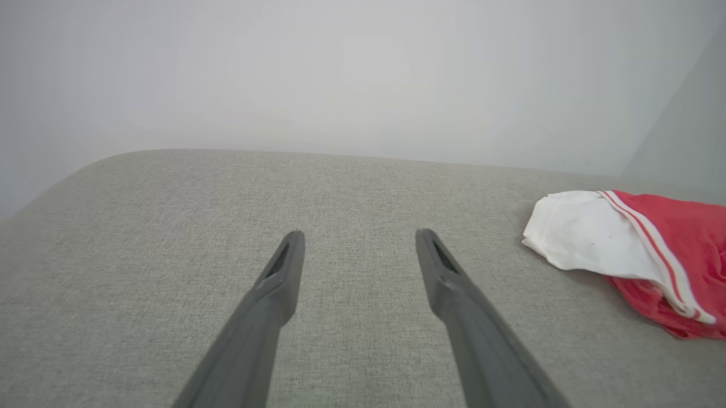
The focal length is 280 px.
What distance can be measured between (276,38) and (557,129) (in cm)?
57.9

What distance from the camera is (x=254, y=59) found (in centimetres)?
45.5

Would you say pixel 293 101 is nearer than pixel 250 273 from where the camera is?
No

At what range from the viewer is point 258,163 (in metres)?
0.352

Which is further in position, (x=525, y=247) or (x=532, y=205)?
(x=532, y=205)

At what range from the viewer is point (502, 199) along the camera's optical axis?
1.036 feet

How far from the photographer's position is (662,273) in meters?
0.201

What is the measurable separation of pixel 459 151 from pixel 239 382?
0.595 metres

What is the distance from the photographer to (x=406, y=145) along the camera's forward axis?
568 millimetres

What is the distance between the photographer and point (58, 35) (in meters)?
0.408

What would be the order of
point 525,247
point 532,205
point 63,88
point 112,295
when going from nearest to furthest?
point 112,295, point 525,247, point 532,205, point 63,88

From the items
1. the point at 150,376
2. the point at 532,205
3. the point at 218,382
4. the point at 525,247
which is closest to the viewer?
the point at 218,382

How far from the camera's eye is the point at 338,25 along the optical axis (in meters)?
0.439

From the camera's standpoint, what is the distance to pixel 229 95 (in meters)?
0.482

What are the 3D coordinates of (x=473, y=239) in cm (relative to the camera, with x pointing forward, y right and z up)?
(25.2, 10.0, -3.9)

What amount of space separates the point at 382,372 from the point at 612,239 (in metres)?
0.220

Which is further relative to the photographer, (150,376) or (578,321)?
(578,321)

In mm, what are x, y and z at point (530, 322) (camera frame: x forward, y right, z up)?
(189, 116, -86)

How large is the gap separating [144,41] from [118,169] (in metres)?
0.236

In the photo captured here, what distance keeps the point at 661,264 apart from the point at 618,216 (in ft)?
0.192

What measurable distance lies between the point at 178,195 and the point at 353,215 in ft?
0.583

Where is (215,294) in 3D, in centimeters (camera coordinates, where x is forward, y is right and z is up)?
(18.8, -9.8, -6.6)

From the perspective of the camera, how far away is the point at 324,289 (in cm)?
19.7
